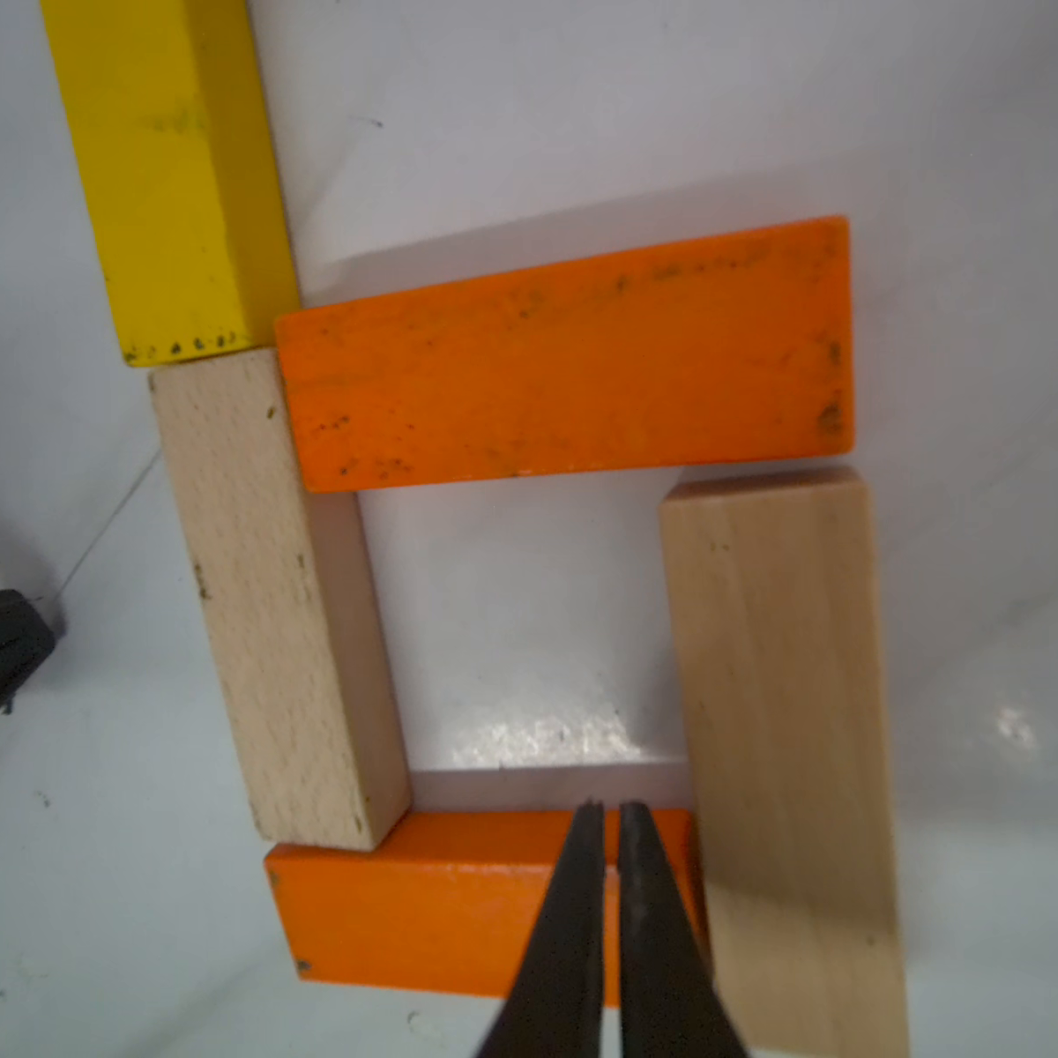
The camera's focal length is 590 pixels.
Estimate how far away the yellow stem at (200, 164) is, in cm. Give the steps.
True span ~ 3.3 cm
Opposite edges: (83, 186), (274, 151)
Span in pixels = sqrt((274 - 83)**2 + (186 - 151)**2) = 194 px
Depth = focal length * true span / span in pixels = 590 * 3.3 / 194 = 10.0 cm
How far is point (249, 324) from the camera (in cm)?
10.0
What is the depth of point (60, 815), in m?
0.158
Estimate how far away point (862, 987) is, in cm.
9.3
